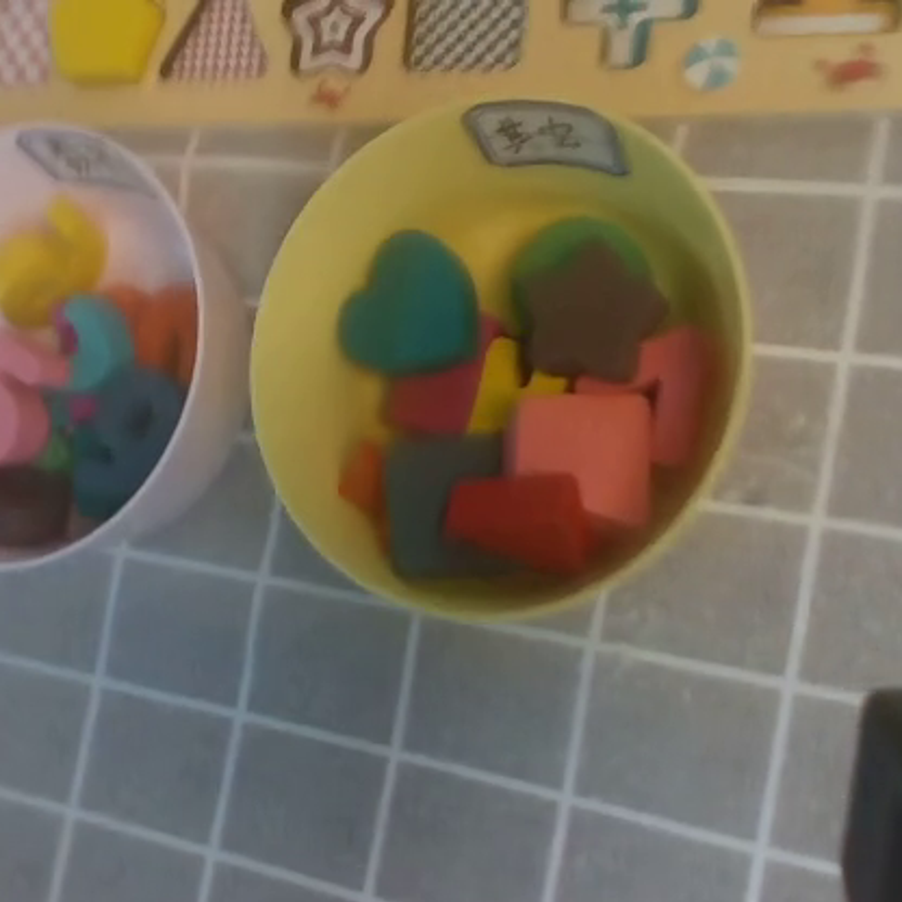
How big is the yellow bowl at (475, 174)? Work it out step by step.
True size ≈ 12.4 cm
Opposite edges: (500, 102), (500, 619)
Size in the image = 619 - 102 = 517 px
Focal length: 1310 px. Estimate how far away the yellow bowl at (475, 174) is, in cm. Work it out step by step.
Distance from the camera = focal length × true size / size in the image = 1310 × 12.4 / 517 = 31.4 cm
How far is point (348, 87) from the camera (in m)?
0.366
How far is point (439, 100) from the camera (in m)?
0.357
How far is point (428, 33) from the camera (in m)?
0.360
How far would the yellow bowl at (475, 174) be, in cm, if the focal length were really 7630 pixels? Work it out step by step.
Distance from the camera = focal length × true size / size in the image = 7630 × 12.4 / 517 = 183.0 cm
